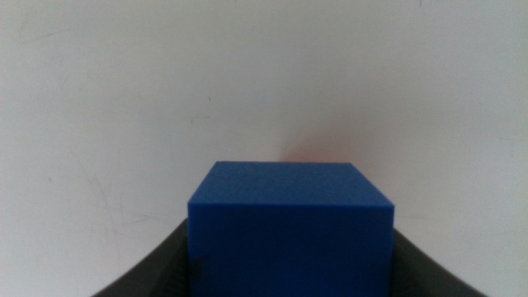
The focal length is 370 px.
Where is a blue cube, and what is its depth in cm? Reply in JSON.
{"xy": [288, 223], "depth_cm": 10.5}
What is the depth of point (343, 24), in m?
0.241
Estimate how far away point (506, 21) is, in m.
0.236
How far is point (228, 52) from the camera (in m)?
0.244
